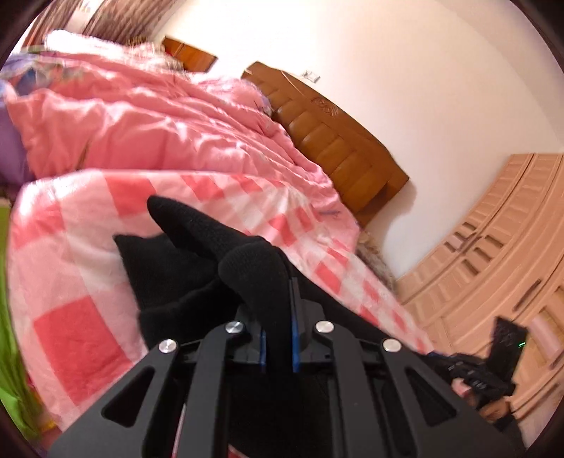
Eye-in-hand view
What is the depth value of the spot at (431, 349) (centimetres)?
46.6 cm

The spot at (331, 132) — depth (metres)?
1.574 m

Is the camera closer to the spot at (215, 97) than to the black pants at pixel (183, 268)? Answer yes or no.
no

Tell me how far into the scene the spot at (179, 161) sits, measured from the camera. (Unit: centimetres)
37.4 cm

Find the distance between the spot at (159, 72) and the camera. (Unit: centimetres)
65.7 cm

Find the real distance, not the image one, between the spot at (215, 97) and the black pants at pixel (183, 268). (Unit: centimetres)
103.1 cm

